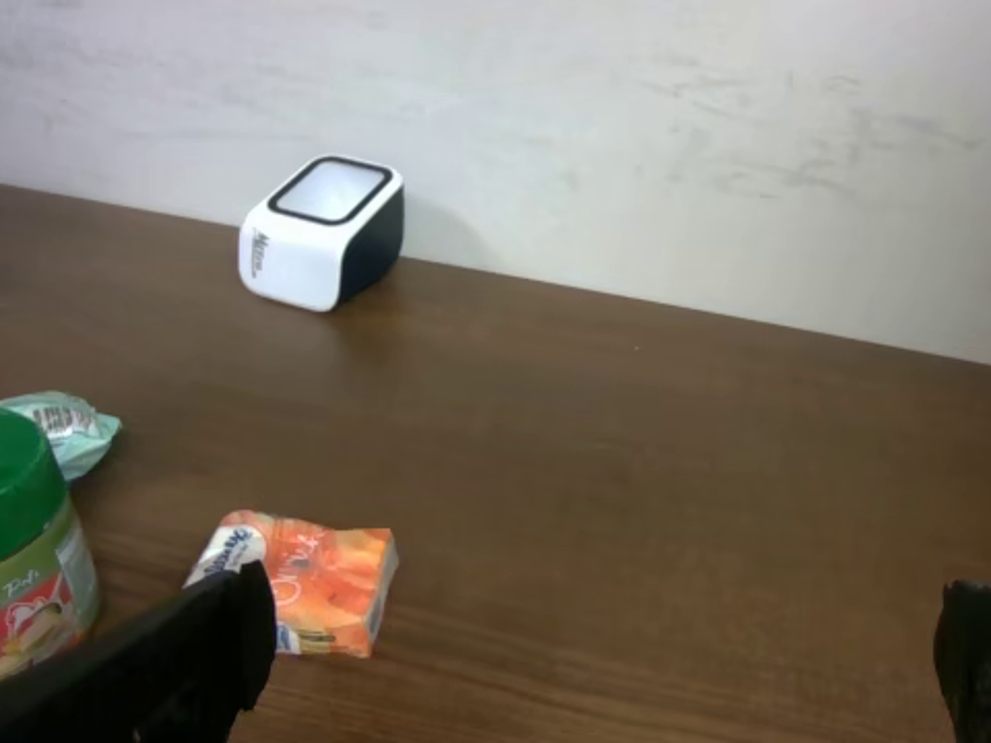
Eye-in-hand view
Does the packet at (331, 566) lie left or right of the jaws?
left
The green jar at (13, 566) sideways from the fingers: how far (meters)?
0.187m left
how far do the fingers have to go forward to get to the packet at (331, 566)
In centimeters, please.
14.4cm
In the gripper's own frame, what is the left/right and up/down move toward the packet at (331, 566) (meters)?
0.107m left, 0.118m down
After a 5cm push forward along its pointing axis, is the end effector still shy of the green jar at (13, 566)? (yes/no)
yes
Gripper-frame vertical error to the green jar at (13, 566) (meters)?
0.076m down
